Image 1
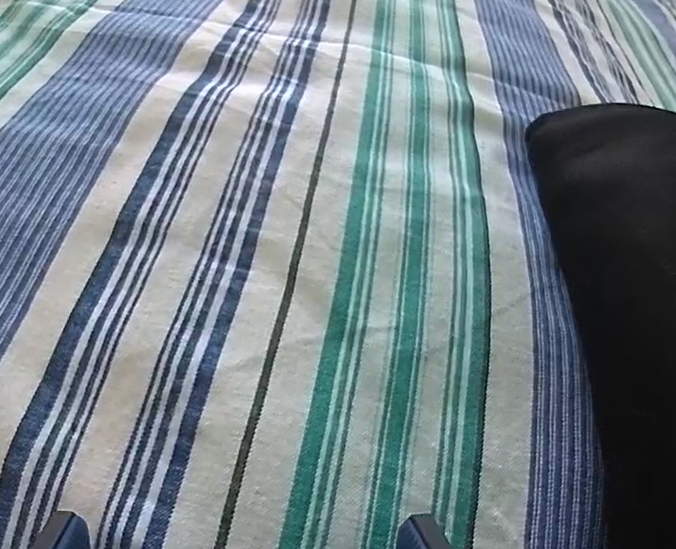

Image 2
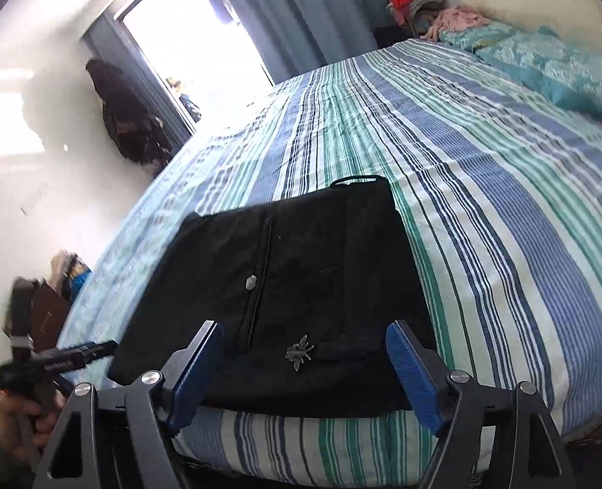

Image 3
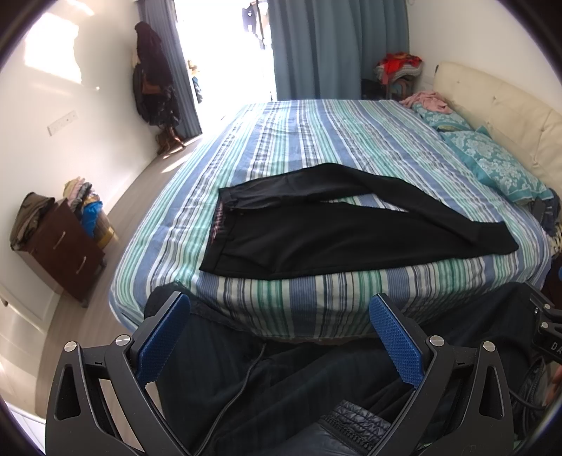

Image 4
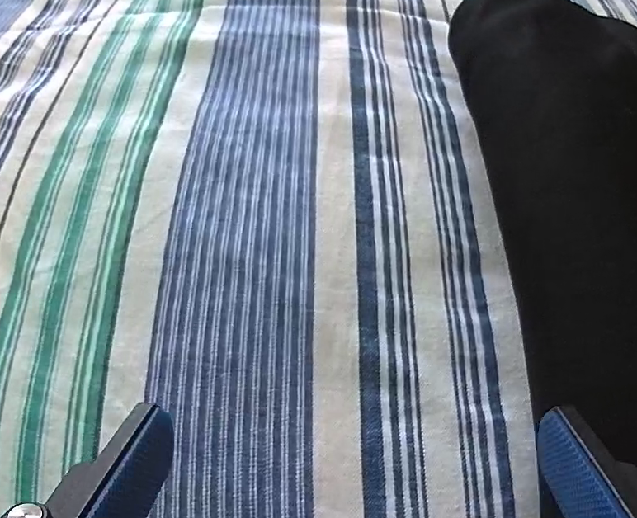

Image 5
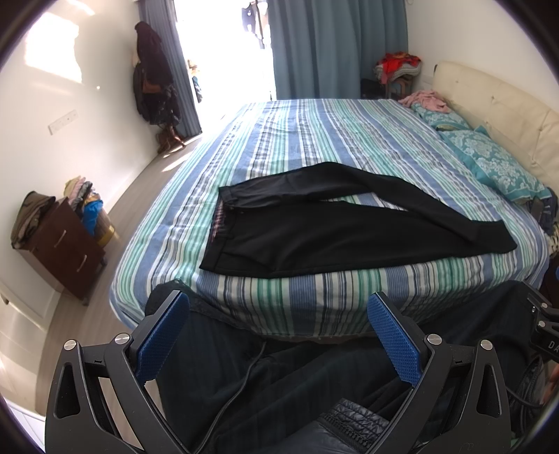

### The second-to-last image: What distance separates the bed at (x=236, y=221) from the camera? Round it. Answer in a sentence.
Looking through the camera, the bed at (x=236, y=221) is about 18 cm away.

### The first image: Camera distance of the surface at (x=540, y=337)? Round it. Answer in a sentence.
The distance between the camera and the surface at (x=540, y=337) comes out to 17 cm.

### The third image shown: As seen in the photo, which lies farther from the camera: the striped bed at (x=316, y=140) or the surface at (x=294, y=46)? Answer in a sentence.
Of the striped bed at (x=316, y=140) and the surface at (x=294, y=46), the one sitting further away is the surface at (x=294, y=46).

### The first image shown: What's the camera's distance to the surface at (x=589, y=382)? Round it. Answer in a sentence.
Seen from the camera, the surface at (x=589, y=382) lies at a depth of 16 cm.

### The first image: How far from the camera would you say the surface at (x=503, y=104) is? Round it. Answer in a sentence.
From where the picture was taken, the surface at (x=503, y=104) is about 26 cm away.

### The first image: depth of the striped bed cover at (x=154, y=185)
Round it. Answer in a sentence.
The depth of the striped bed cover at (x=154, y=185) is 18 cm.

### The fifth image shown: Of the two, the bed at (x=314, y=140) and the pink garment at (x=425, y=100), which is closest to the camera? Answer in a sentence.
Comparing how far the bed at (x=314, y=140) and the pink garment at (x=425, y=100) are from the camera, the nearer is the bed.

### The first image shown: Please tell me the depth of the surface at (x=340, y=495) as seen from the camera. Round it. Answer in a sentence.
Measured from the camera, the surface at (x=340, y=495) is 13 cm away.

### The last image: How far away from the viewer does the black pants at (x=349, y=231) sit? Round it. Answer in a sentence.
The z-distance from the camera to the black pants at (x=349, y=231) is 49 cm.

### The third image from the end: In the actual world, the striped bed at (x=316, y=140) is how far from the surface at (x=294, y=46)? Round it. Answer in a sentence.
A straight line from the striped bed at (x=316, y=140) to the surface at (x=294, y=46) would be 187 cm long.

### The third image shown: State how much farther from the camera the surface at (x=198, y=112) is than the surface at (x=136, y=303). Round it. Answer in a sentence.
The depth offset of the surface at (x=198, y=112) relative to the surface at (x=136, y=303) is 198 cm.

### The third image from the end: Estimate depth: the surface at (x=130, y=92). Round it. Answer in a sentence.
The z-distance from the camera to the surface at (x=130, y=92) is 159 cm.

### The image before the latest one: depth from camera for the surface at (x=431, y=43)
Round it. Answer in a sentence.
As far as I can tell, the surface at (x=431, y=43) is 25 cm from the camera.

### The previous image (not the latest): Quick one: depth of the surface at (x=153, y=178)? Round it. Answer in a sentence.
The surface at (x=153, y=178) appears at a camera distance of 19 cm.

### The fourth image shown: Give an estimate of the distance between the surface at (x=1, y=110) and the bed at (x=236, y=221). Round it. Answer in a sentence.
Taking depth into account, the surface at (x=1, y=110) and the bed at (x=236, y=221) are 15 cm apart.

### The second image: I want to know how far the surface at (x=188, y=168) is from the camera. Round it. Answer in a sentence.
The surface at (x=188, y=168) is at a depth of 84 cm.

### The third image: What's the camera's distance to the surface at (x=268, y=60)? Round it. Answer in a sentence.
The camera sees the surface at (x=268, y=60) at a depth of 200 cm.

